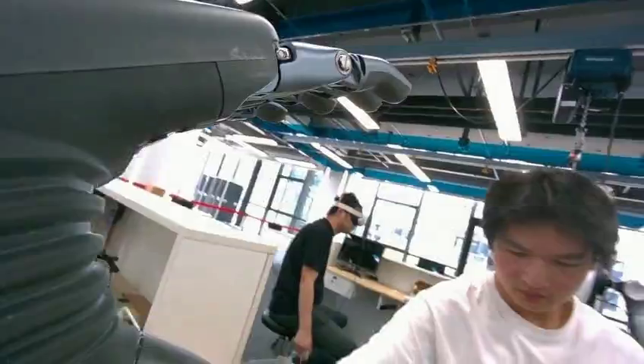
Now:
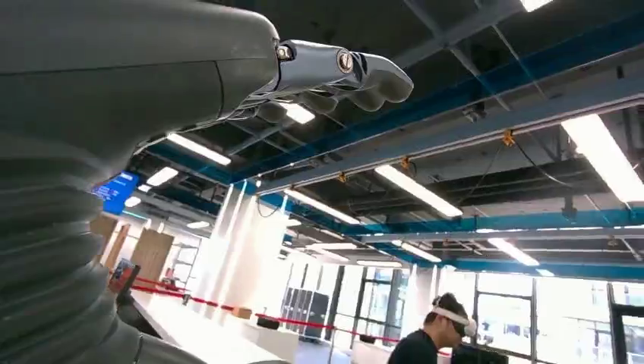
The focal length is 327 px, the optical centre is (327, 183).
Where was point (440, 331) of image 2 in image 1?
[338, 220]
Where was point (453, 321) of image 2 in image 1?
[351, 213]
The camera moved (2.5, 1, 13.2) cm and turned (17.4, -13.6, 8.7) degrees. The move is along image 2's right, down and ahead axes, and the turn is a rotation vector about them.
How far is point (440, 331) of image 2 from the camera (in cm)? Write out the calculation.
Match in image 1: (338, 220)
Lens distortion: small
Without the rotation = (338, 220) rotated by (-17.4, 13.6, -8.7) degrees = (437, 323)
Parallax in y = 323 - 331 = -8 px, too small to triangulate
Depth by eye ~ 157.4 cm
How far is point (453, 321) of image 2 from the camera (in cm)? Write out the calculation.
Match in image 1: (351, 213)
Lens distortion: small
Without the rotation = (351, 213) rotated by (-17.4, 13.6, -8.7) degrees = (451, 313)
Parallax in y = 313 - 321 = -8 px, too small to triangulate
Depth by eye ~ 156.8 cm
